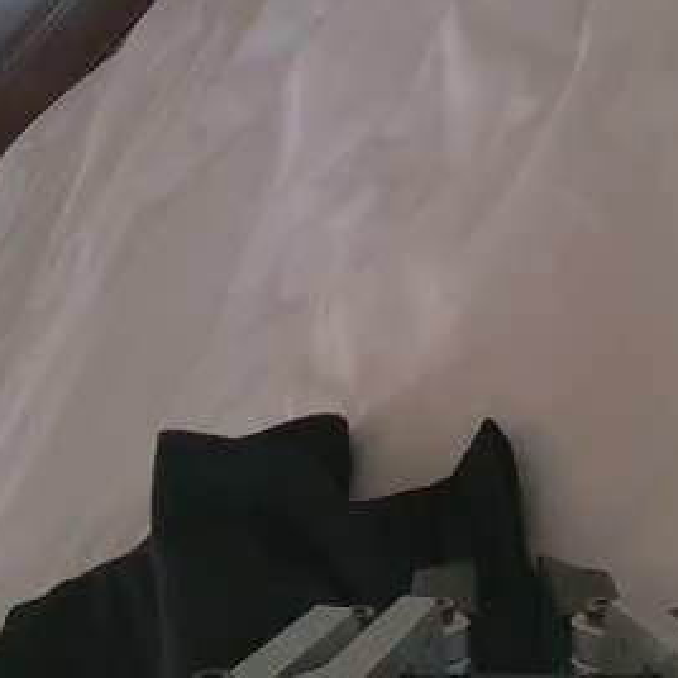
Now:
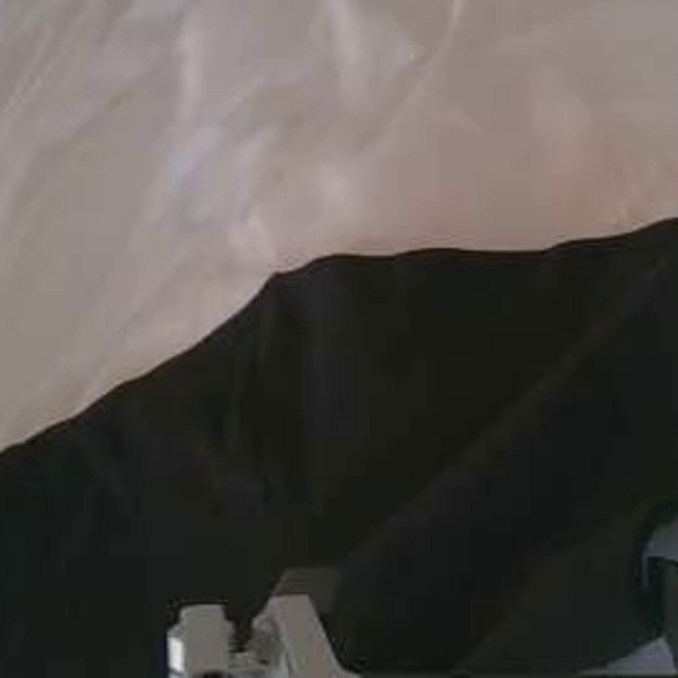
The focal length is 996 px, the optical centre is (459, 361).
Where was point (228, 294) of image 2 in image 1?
[302, 404]
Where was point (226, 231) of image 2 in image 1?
[309, 328]
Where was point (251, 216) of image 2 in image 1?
[336, 308]
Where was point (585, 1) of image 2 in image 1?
out of view
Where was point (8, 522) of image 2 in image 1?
out of view
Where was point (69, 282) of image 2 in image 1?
[151, 370]
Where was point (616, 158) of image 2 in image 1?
out of view
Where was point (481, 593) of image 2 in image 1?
out of view
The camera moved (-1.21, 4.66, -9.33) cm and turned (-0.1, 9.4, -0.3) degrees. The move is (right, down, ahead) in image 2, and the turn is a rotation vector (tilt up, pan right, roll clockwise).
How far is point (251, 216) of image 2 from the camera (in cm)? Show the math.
Match in image 1: (336, 308)
Lens distortion: small
Corrected for the turn = (336, 308) rotated by (0.1, -9.4, 0.3) degrees = (165, 303)
Parallax in y = 303 − 216 = 87 px
Pixels from centre = 303 − 361 = -58 px
Depth = (focal length × move down − pixels from centre × move ahead) ÷ parallax = (996 × 4.66 − (-58) × (-9.33)) ÷ 87 = (4641.36 − 541.14) ÷ 87 = 4100.22 ÷ 87 = 47.1 cm
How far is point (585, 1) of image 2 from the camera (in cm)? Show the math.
Match in image 1: out of view, so can't triangulate
Estimated depth ≈ 37.9 cm
